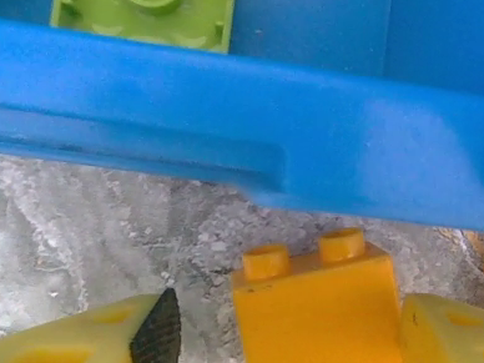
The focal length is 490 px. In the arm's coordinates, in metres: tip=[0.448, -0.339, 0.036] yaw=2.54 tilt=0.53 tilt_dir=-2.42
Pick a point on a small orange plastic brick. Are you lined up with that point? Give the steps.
Small orange plastic brick: at (317, 336)
Spot straight below the gripper: (286, 320)
Error right in the image ≈ 0.006 m
Error up in the image ≈ -0.003 m
Image right, in the arm's axes = (cos(yaw), sin(yaw)) = (cos(2.54), sin(2.54)) = (-0.824, 0.566)
Image up, in the arm's axes = (-sin(yaw), cos(yaw)) = (-0.566, -0.824)
Move = error right · image right + error up · image up = 0.006 · (-0.824, 0.566) + (-0.003) · (-0.566, -0.824) = (-0.003, 0.006) m
New position = tip + move = (0.448, -0.339) + (-0.003, 0.006) = (0.445, -0.333) m
Distance to move = √((-0.003)² + 0.006²) = 0.007 m
Lined up (within 0.02 m)? 0.007 < 0.02, so yes
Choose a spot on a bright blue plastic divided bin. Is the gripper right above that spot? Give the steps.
Bright blue plastic divided bin: at (186, 104)
Spot straight below the gripper: (286, 320)
Error right in the image ≈ -0.017 m
Error up in the image ≈ 0.036 m
Image right, in the arm's axes = (cos(yaw), sin(yaw)) = (cos(2.54), sin(2.54)) = (-0.824, 0.566)
Image up, in the arm's axes = (-sin(yaw), cos(yaw)) = (-0.566, -0.824)
Move = error right · image right + error up · image up = -0.017 · (-0.824, 0.566) + 0.036 · (-0.566, -0.824) = (-0.006, -0.039) m
New position = tip + move = (0.448, -0.339) + (-0.006, -0.039) = (0.442, -0.378) m
Distance to move = √((-0.006)² + (-0.039)²) = 0.039 m
Lined up (within 0.02 m)? 0.039 ≥ 0.02, so no
